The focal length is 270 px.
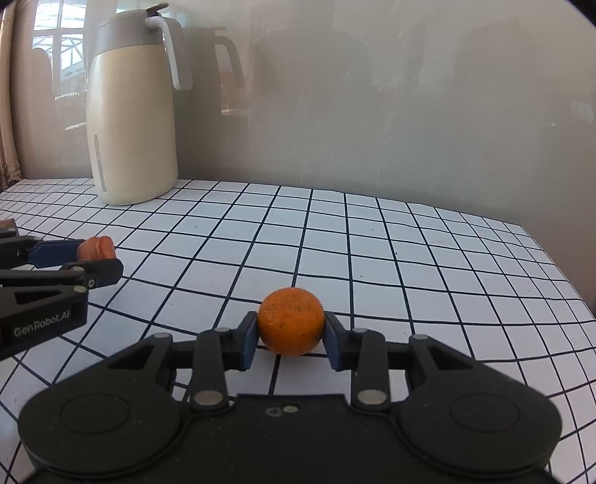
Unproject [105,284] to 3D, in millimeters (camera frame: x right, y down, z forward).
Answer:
(-126, 21, 158)

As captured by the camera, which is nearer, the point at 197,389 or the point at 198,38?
the point at 197,389

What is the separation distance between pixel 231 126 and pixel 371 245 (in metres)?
0.281

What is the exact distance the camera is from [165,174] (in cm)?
34.9

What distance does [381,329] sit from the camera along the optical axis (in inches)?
7.48

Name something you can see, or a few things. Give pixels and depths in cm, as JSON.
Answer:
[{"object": "tall cream thermos jug", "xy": [130, 123], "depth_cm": 27.6}, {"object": "round orange mandarin", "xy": [291, 320], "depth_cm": 12.5}]

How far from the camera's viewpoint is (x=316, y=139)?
1.270ft

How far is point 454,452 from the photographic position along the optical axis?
1.40 inches

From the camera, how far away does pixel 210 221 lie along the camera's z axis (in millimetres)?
306

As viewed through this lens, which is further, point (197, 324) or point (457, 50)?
point (457, 50)

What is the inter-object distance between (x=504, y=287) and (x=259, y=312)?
0.860 feet

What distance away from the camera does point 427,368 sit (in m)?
0.067

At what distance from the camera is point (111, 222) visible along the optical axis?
0.295 metres

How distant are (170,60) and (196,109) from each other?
136mm

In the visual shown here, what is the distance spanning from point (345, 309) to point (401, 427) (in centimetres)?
16.0

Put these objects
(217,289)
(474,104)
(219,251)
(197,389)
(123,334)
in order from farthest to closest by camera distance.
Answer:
(474,104) → (219,251) → (217,289) → (123,334) → (197,389)

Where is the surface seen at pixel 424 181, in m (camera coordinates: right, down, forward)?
(0.209, -0.114, 0.392)

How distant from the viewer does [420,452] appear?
3.8cm
